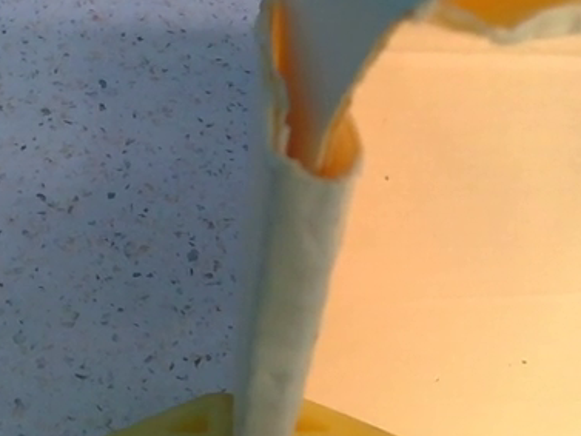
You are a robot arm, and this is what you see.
**Question:** If you stretched a string from the surface at column 76, row 296 straight to the surface at column 28, row 225, how long would it be?
A: 16 mm
B: 32 mm
**Answer:** B

**Question:** From this vantage point, how far off is the surface at column 392, row 318?
A: 458 mm
B: 50 mm
C: 220 mm
D: 105 mm
**Answer:** D

**Question:** From where the camera sits, does the surface at column 455, row 262 lie nearer than the surface at column 241, row 113?
A: Yes
B: No
**Answer:** A

**Question:** What's the camera depth reading for the surface at column 76, row 296?
A: 104 mm
B: 206 mm
C: 410 mm
**Answer:** B

**Question:** Tell me how far it is between the surface at column 241, row 113 and the surface at column 392, row 318.
A: 170 mm
B: 344 mm
C: 242 mm
D: 119 mm
**Answer:** A

**Question:** How far away from the viewer does the surface at column 28, row 225 sit?
A: 212 mm
B: 1320 mm
C: 717 mm
D: 390 mm
**Answer:** A

**Question:** how far away is the surface at column 80, row 429 from the camera in this shot
A: 310 mm
B: 190 mm
C: 507 mm
**Answer:** B

